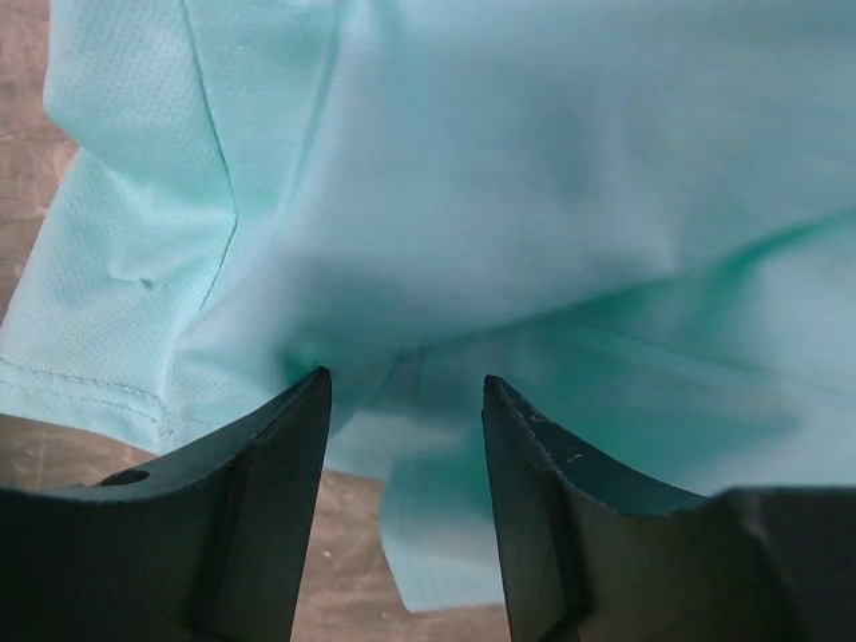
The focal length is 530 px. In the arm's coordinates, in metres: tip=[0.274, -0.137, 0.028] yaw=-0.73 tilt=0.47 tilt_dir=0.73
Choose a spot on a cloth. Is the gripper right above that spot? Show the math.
Cloth: at (586, 201)
Going straight down, the gripper lands at: (405, 368)
Offset right in the picture ≈ 0.046 m
Offset up in the picture ≈ 0.052 m
Picture right, in the arm's axes = (cos(yaw), sin(yaw)) = (cos(-0.73), sin(-0.73)) = (0.745, -0.667)
Picture up, in the arm's axes = (-sin(yaw), cos(yaw)) = (0.667, 0.745)
Move = offset right × picture right + offset up × picture up = 0.046 × (0.745, -0.667) + 0.052 × (0.667, 0.745) = (0.069, 0.008) m
New position = tip + move = (0.274, -0.137) + (0.069, 0.008) = (0.343, -0.129) m
Distance to move = √(0.069² + 0.008²) = 0.069 m
Lined up (within 0.02 m)? 0.069 ≥ 0.02, so no
